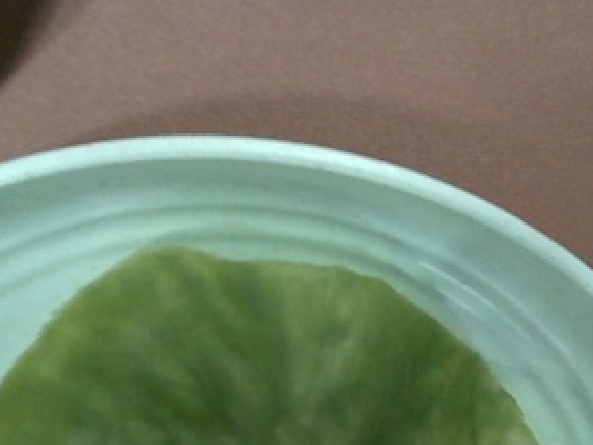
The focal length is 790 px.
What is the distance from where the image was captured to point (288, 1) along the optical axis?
13.6 centimetres

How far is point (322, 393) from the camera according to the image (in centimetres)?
13.5

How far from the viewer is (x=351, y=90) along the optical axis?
13.9cm

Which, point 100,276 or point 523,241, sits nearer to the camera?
point 523,241

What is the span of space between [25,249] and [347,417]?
61 mm

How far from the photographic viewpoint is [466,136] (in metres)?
0.141

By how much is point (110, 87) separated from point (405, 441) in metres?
0.080

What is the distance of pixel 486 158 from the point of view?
14.2cm

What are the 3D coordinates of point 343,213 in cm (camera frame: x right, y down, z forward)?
(0.8, -0.1, 13.0)

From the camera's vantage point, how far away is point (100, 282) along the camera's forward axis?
0.453ft

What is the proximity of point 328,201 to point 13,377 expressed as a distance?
6.1 cm

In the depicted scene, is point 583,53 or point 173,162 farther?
point 583,53

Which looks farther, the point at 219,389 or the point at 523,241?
the point at 219,389

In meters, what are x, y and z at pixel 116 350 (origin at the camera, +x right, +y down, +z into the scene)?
(-0.030, 0.022, 0.136)

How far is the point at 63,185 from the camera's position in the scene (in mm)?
120

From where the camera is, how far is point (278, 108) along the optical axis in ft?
0.460

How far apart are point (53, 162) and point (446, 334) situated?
70 mm

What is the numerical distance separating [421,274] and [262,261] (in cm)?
2.8

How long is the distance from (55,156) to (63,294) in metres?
0.037

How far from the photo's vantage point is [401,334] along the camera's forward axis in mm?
135

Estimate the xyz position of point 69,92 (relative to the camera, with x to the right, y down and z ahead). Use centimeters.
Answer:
(-3.8, -2.2, 14.0)
